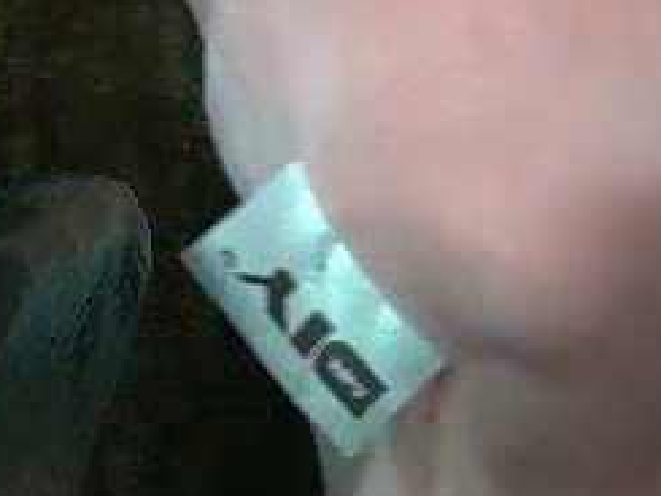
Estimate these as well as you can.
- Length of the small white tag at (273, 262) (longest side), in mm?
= 26
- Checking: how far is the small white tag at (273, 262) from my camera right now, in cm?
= 11.0
